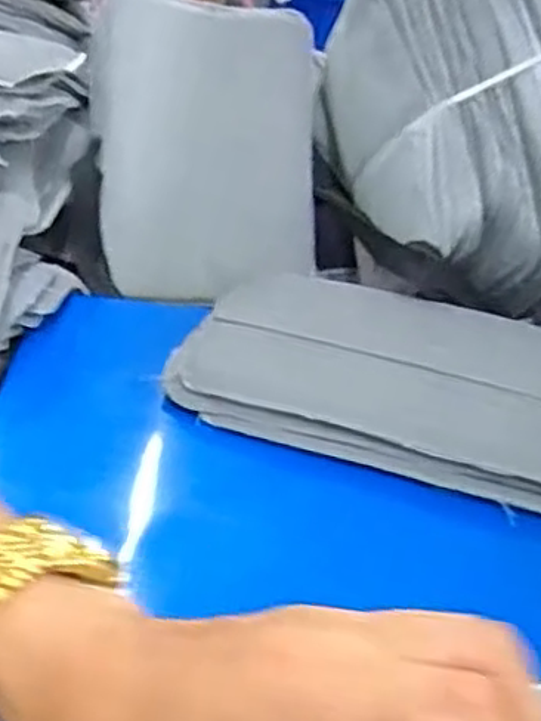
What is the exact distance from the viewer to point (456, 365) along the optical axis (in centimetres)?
74.0

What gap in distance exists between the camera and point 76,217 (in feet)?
3.148

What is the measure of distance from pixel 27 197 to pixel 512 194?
46.0cm

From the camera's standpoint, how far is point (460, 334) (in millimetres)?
794

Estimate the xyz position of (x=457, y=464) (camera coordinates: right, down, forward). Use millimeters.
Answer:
(143, 80, 659)

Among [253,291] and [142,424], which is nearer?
[142,424]

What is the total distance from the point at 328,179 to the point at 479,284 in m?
0.294

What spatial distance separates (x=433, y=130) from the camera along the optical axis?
0.872m

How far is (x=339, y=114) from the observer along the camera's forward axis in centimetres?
104.4

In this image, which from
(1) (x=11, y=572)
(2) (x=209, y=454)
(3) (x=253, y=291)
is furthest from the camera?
(3) (x=253, y=291)

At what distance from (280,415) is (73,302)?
293 mm

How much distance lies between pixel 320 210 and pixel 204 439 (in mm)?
481

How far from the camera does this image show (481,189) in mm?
866

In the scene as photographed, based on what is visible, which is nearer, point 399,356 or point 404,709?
point 404,709

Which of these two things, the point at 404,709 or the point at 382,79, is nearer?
the point at 404,709

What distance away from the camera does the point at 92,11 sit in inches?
40.39

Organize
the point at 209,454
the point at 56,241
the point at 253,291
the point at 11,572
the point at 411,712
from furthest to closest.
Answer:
1. the point at 56,241
2. the point at 253,291
3. the point at 209,454
4. the point at 11,572
5. the point at 411,712

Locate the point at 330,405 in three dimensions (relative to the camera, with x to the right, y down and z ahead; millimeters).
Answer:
(47, 36, 680)

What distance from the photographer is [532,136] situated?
0.861 meters

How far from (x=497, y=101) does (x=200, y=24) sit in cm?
38.2

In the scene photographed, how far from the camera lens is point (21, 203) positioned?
0.749 metres

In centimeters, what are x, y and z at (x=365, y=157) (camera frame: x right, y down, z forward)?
(11.1, -23.7, 102.4)

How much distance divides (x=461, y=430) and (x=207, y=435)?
0.666 feet
